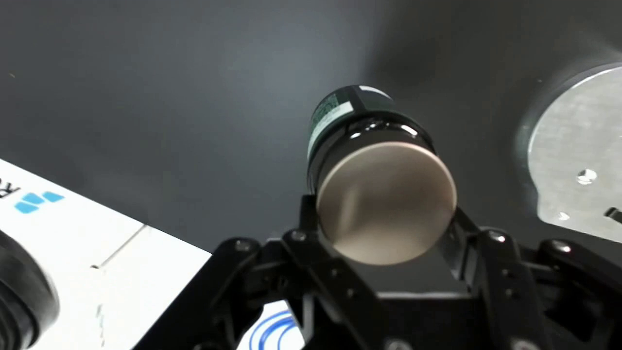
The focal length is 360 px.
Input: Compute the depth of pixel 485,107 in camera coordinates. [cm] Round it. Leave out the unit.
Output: 35
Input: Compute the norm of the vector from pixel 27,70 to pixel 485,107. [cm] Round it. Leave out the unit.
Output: 51
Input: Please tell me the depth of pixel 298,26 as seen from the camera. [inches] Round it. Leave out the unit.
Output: 14
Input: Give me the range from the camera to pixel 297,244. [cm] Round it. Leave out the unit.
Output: 12
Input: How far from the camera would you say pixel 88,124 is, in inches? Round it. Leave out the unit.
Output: 17
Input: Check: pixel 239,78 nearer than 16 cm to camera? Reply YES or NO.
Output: NO
